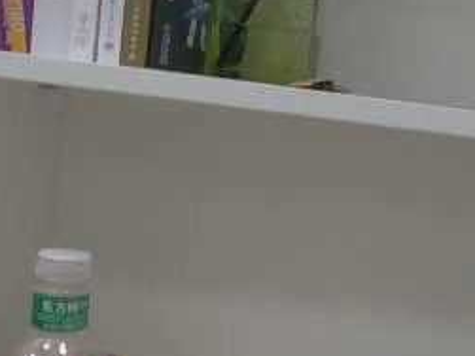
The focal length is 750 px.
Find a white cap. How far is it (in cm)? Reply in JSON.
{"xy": [61, 267], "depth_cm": 54.8}
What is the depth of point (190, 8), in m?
0.574
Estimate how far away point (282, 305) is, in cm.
77.6
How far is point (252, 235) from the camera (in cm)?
76.9
